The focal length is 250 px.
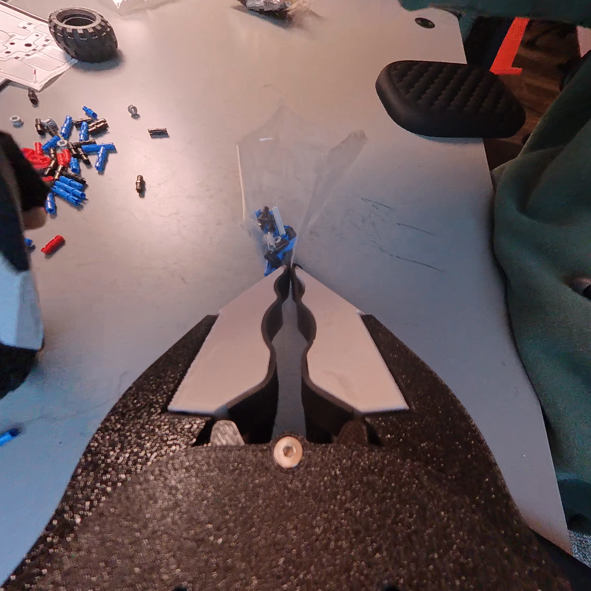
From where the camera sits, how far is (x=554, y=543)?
0.461ft

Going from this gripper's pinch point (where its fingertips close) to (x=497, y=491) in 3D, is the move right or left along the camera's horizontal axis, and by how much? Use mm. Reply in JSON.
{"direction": "right", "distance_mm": 41}

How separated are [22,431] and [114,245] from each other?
0.120 meters

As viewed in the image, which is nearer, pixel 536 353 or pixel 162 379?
pixel 162 379

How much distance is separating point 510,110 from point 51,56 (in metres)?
0.513

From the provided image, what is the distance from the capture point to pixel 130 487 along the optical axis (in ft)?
0.158

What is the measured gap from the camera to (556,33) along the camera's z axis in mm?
2456

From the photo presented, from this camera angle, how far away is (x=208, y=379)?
72 mm

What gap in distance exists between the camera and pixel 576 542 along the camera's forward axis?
0.541 ft

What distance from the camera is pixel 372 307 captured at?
0.619 ft

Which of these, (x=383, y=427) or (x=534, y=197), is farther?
(x=534, y=197)

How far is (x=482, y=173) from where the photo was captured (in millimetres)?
273

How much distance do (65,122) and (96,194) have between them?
3.37 inches

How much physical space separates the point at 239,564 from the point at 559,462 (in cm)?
23.1

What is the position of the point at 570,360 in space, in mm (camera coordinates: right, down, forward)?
(182, 43, 164)

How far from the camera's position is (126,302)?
0.166m

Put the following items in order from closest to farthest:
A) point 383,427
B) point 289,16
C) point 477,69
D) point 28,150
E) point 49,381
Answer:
1. point 383,427
2. point 49,381
3. point 28,150
4. point 477,69
5. point 289,16

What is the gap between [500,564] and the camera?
39 mm

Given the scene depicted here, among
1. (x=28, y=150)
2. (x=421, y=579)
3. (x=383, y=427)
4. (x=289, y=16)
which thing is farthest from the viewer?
(x=289, y=16)

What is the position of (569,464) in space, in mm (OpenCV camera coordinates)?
(174, 107, 157)

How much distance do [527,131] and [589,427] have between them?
2.372 m

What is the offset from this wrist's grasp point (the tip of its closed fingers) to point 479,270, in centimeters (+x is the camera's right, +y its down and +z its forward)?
(16.1, -0.8, 6.5)

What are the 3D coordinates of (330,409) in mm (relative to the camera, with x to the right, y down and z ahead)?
(10, 32, 70)

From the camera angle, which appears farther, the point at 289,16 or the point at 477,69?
the point at 289,16

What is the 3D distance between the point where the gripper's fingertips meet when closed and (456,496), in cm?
12.2

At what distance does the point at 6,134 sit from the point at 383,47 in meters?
0.472

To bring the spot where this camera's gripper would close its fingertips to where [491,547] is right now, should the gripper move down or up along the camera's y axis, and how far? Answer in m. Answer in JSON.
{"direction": "down", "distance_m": 0.055}
